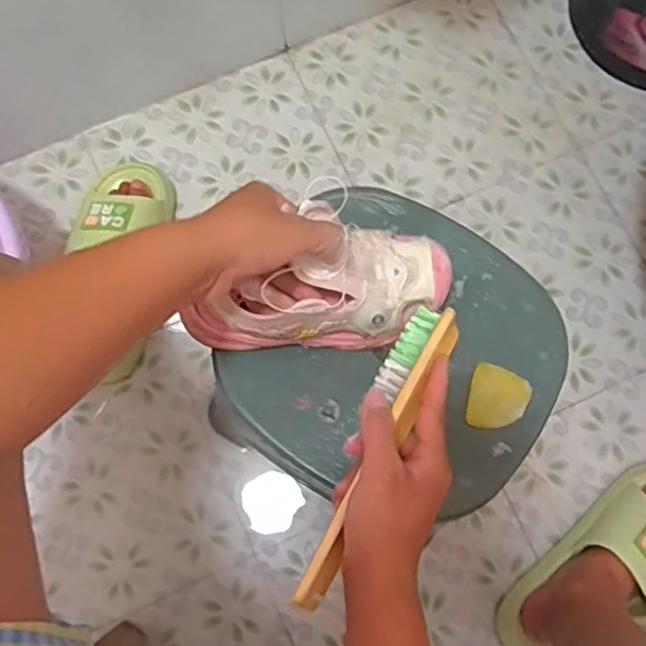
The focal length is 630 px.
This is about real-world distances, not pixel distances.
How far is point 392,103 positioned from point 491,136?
0.14 meters

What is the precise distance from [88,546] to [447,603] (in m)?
0.43

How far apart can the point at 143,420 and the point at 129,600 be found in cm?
21.1

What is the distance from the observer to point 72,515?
75.5cm

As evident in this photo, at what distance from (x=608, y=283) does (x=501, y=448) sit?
0.44 metres

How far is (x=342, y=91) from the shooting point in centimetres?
87.7

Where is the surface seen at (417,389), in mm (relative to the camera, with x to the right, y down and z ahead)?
(63, 44, 409)

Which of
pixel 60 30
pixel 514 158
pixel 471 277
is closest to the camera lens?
pixel 471 277

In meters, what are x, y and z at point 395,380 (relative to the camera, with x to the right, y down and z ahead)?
(0.049, 0.039, 0.415)

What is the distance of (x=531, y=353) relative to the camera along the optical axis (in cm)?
50.2

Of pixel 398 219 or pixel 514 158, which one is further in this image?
pixel 514 158

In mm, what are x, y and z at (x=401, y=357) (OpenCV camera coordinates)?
(54, 24, 423)

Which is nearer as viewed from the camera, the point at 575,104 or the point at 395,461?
the point at 395,461

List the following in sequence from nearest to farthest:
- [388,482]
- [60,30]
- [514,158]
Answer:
[388,482]
[60,30]
[514,158]

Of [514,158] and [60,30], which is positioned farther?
[514,158]

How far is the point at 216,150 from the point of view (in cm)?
88.0

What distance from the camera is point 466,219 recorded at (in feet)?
2.76

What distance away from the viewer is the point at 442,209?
848mm

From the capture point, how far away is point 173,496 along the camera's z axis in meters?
0.76

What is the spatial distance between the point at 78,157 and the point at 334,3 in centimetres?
40.7

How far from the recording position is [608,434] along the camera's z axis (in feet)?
2.52

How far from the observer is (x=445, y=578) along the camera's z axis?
730 mm

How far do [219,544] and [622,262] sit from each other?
0.63m
